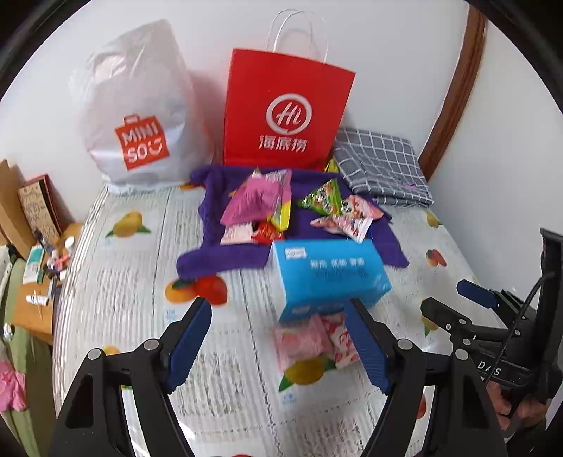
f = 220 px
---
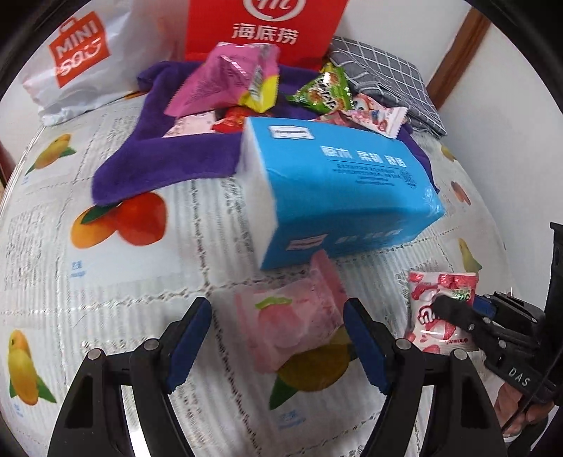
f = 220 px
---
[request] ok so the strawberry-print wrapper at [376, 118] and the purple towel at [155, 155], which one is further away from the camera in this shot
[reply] the strawberry-print wrapper
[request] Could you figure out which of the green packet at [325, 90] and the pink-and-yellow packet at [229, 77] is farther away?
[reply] the green packet
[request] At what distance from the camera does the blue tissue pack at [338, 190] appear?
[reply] about 11 centimeters
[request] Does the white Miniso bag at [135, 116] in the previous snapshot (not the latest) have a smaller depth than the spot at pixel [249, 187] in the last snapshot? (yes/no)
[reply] no
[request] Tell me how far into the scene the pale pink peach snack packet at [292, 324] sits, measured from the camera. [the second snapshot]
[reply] about 10 centimeters
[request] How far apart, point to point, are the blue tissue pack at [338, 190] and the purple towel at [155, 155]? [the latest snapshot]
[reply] about 13 centimeters
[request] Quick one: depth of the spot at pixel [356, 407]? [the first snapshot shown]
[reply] about 20 centimeters
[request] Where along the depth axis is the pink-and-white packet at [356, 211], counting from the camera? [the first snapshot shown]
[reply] about 37 centimeters
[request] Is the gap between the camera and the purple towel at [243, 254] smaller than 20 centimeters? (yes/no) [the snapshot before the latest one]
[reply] no
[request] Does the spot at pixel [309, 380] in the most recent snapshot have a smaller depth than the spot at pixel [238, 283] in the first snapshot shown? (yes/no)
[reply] yes
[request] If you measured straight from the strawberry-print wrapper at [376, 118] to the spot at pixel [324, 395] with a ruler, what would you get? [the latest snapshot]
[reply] about 23 centimeters
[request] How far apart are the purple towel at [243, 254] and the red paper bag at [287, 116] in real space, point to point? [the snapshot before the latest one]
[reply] about 26 centimeters
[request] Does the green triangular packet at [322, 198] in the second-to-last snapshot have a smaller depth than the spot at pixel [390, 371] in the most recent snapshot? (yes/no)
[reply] no
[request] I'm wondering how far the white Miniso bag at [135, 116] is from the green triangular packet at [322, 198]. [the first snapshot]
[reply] about 36 centimeters
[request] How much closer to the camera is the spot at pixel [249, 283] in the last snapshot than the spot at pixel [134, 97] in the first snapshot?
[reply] 8 centimeters
